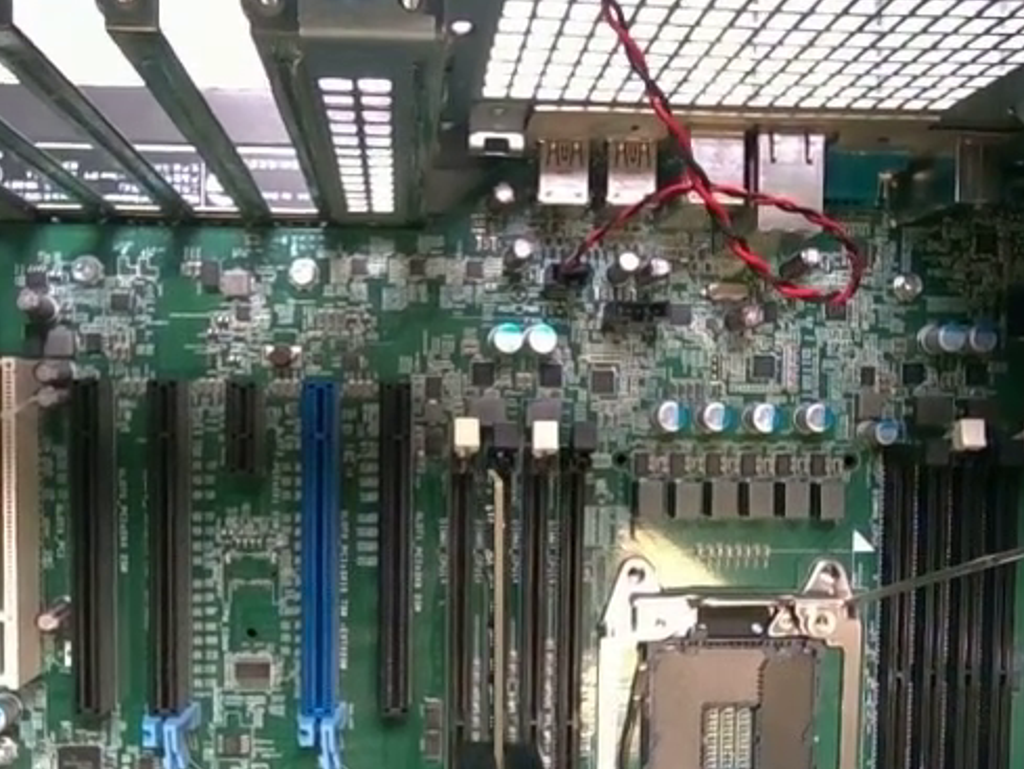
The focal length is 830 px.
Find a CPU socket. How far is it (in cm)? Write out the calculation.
Location: (736, 732)
Endpoints: (597, 710), (859, 716)
Apparent size = sqrt((859 - 597)^2 + (716 - 710)^2) = 262 px
Actual size ≈ 7.7 cm
Distance from the camera = focal length * actual size / apparent size = 830 * 7.7 / 262 = 24.4 cm
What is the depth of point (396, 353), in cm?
22.9
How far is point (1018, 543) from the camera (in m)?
0.24
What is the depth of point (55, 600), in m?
0.23
